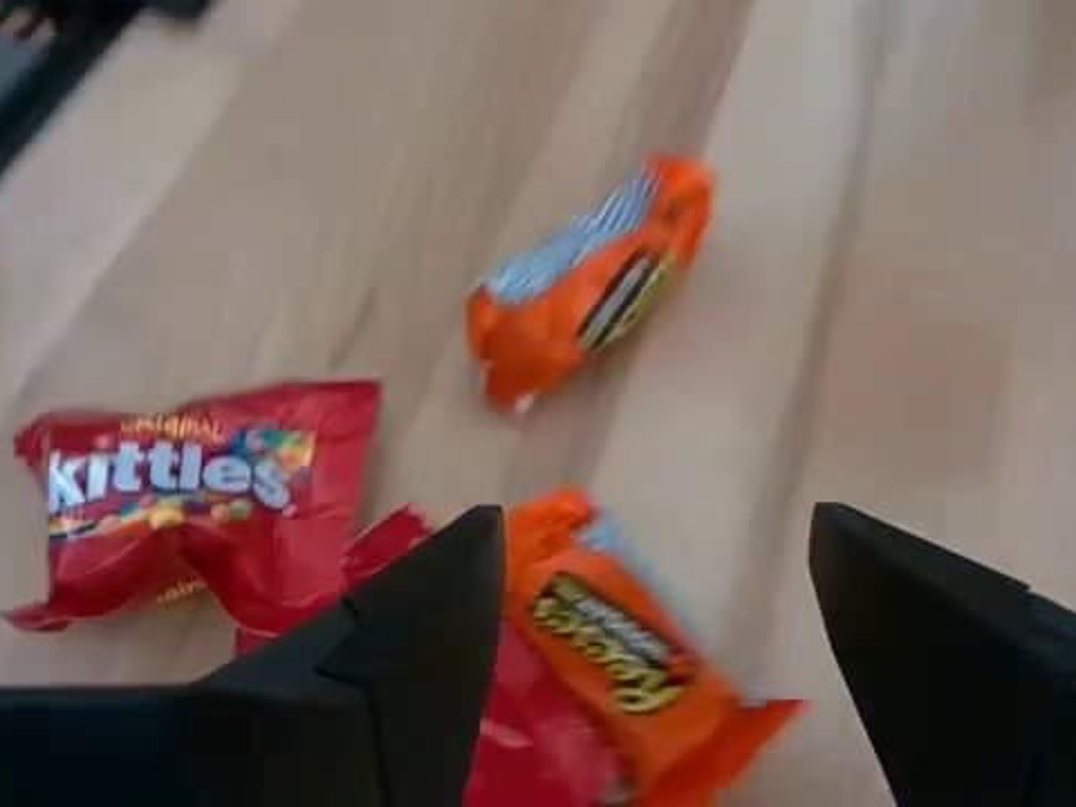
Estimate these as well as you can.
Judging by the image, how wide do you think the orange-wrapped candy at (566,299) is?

roughly 2.9 cm

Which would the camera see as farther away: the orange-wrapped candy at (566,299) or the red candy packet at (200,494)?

It's the orange-wrapped candy.

